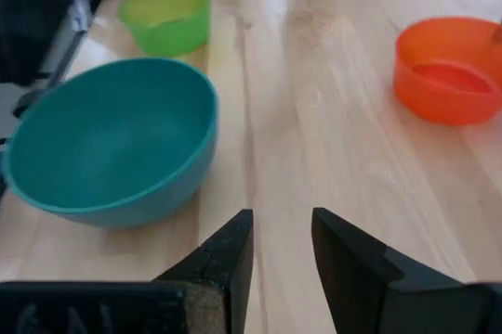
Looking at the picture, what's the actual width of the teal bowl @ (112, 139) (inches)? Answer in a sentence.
The teal bowl @ (112, 139) is approximately 5.5 in in width.

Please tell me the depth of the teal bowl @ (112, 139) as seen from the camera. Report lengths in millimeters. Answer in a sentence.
Along the camera's viewing axis, the teal bowl @ (112, 139) is 270 mm out.

